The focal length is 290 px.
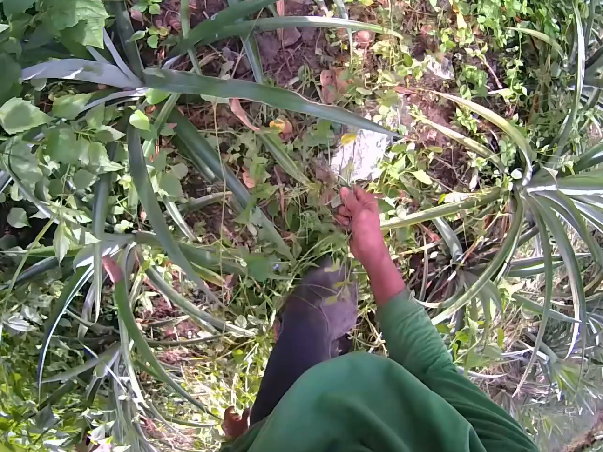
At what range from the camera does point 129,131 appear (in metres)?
0.512

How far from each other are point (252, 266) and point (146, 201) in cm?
23.3

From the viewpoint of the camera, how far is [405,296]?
42.5cm

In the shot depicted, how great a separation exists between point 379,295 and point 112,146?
63.7 centimetres

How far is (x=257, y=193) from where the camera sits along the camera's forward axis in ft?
2.085

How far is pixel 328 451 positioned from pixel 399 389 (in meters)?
0.087

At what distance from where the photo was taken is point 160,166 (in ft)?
1.717

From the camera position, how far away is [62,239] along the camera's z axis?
15.30 inches

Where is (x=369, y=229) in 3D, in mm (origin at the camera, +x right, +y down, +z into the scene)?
(109, 6, 452)

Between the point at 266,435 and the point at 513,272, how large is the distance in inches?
39.22

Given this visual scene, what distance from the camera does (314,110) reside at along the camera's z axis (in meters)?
0.295

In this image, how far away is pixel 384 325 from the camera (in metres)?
0.440

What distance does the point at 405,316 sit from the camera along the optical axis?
0.414 meters

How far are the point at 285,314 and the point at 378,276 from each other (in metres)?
0.232

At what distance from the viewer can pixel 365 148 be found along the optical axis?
26.40 inches

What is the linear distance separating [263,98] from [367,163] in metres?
0.442

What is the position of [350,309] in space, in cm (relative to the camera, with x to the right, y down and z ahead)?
(13.8, 23.5, 77.2)

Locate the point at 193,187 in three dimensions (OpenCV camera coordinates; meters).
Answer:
(-0.307, -0.110, 0.765)
